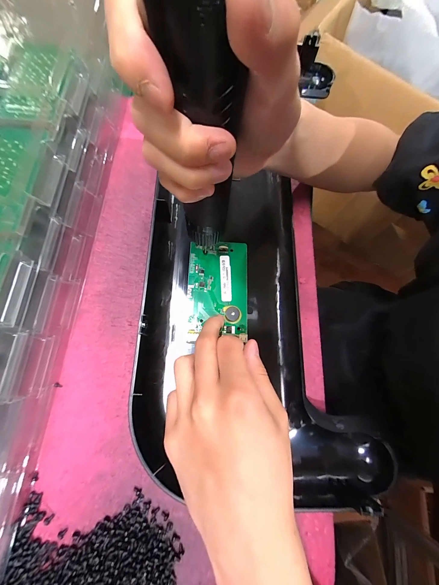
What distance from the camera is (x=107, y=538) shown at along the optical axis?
0.186m

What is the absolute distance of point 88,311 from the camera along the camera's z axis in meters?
0.239

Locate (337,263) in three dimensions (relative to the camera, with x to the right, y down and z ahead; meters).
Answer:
(0.329, -0.081, 0.680)

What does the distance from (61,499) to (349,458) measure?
0.238 metres

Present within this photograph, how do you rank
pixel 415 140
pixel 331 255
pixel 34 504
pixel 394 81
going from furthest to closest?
pixel 331 255 > pixel 394 81 > pixel 415 140 > pixel 34 504

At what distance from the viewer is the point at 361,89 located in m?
0.355

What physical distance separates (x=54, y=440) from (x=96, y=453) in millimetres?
37

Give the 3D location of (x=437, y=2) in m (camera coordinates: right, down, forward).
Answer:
(0.389, -0.516, 0.434)

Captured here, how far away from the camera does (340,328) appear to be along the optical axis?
1.327ft

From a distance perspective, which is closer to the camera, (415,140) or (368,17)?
(415,140)

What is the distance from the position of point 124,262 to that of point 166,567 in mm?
258

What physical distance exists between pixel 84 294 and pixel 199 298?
0.115m

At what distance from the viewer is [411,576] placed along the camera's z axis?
697 millimetres

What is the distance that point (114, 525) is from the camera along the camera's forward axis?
19.0 centimetres

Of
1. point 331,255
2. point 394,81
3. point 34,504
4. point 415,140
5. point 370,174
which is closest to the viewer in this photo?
point 34,504

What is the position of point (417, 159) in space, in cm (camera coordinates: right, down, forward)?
(19.6, -13.3, 24.2)

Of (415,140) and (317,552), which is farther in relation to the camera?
(415,140)

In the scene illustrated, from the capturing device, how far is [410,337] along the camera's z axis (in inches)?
11.53

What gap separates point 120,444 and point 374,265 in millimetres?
622

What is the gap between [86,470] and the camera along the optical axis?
0.201m

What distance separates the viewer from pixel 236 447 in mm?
144

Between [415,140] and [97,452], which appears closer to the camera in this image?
[97,452]

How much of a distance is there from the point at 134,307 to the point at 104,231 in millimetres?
94
